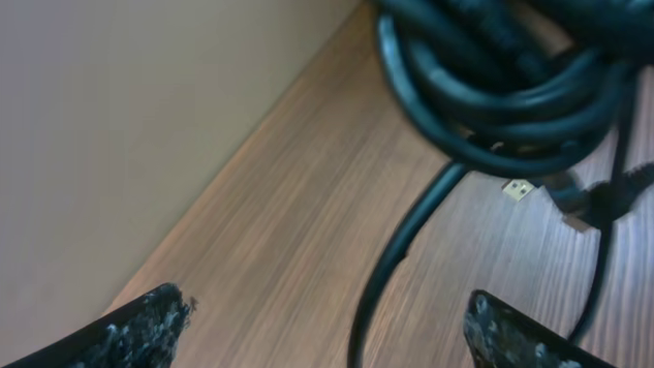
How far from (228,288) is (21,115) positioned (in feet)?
1.015

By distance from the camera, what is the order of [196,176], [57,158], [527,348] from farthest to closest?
[196,176] > [57,158] > [527,348]

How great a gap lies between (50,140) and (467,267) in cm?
50.8

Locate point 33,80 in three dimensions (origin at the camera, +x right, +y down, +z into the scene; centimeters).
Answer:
(-32.2, -11.4, 36.5)

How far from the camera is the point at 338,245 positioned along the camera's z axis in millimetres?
448

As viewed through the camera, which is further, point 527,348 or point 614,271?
point 614,271

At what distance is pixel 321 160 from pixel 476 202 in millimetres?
246

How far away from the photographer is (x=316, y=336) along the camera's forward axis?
382 mm

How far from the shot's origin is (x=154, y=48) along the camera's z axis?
1.526ft

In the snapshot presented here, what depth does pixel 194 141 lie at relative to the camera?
1.830ft

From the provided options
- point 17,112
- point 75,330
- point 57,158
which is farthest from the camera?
point 75,330

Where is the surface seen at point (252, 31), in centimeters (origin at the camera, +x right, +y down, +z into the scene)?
(-13.4, -27.5, 60.3)

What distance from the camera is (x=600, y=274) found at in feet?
1.116

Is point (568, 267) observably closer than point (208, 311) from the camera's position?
Yes

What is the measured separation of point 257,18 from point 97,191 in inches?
15.49

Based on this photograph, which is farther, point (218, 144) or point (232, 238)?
point (218, 144)

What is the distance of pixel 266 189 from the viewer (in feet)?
1.806

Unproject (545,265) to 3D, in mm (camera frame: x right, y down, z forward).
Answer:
(237, 88, 360)

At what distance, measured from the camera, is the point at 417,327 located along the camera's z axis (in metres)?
0.358

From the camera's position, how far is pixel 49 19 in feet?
1.196

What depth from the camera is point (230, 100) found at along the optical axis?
0.600 meters

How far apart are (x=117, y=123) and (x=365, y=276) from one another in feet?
1.262

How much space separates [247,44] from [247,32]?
0.021 meters
